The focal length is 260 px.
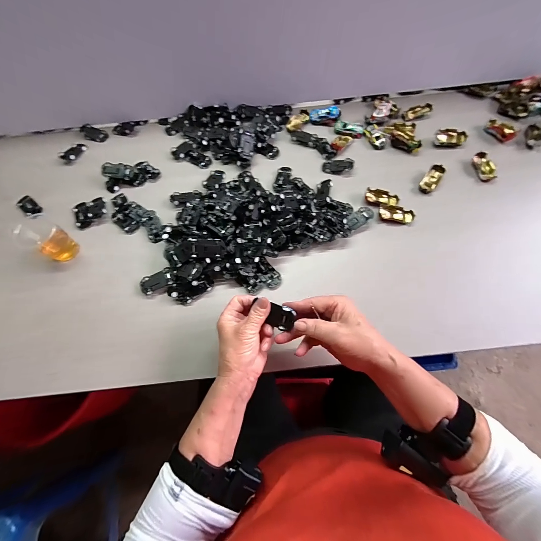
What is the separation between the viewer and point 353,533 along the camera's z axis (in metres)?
0.202

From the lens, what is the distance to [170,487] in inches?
10.96

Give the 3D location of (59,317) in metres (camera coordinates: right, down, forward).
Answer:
(-0.381, 0.084, 0.462)

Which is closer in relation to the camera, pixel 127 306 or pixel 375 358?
pixel 375 358

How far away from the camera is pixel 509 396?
1012 mm

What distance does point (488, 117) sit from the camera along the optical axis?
57.4 centimetres

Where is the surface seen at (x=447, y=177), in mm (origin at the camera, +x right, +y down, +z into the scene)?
(350, -185, 508)

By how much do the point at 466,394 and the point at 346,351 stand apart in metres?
1.016

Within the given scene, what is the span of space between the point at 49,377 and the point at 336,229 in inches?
22.74

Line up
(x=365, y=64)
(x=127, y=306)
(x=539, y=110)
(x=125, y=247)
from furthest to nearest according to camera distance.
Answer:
(x=365, y=64) → (x=539, y=110) → (x=125, y=247) → (x=127, y=306)

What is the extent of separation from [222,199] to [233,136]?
0.176 meters

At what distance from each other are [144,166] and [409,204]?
0.550 metres

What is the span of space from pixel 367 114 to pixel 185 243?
51.3 cm

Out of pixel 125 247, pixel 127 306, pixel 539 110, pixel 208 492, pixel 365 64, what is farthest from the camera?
pixel 365 64

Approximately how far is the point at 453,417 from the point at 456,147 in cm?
53.4

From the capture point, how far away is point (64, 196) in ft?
1.759

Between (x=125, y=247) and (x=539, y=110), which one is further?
(x=539, y=110)

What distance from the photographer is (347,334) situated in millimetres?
292

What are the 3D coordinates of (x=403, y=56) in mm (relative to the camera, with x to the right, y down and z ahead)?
(518, -832, 995)

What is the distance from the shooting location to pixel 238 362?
0.307 m

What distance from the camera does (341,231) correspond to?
1.494 ft

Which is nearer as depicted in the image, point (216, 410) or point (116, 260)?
point (216, 410)

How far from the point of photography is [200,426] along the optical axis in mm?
300
